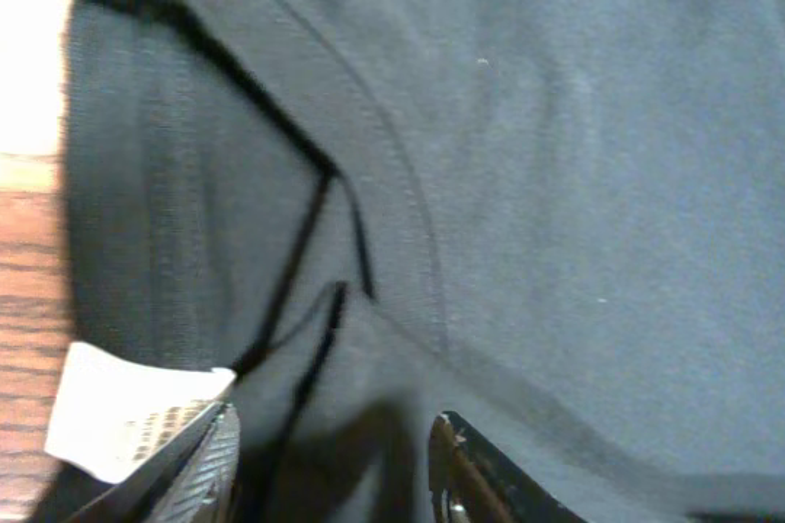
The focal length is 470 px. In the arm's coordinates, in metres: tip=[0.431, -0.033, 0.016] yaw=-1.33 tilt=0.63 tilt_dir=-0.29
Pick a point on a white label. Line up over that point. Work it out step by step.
White label: pixel (127, 404)
Going straight down, the gripper lands at: (304, 408)
Offset right in the picture ≈ -0.040 m
Offset up in the picture ≈ 0.004 m
Picture right, in the arm's axes = (cos(yaw), sin(yaw)) = (cos(-1.33), sin(-1.33)) = (0.238, -0.971)
Picture up, in the arm's axes = (-sin(yaw), cos(yaw)) = (0.971, 0.238)
Move = offset right * picture right + offset up * picture up = -0.040 * (0.238, -0.971) + 0.004 * (0.971, 0.238) = (-0.006, 0.040) m
Target = tip + move = (0.431, -0.033) + (-0.006, 0.040) = (0.425, 0.007) m
Length of the move = sqrt((-0.006)^2 + 0.040^2) = 0.040 m
Already lined up (within 0.02 m)? 0.040 >= 0.02, so no
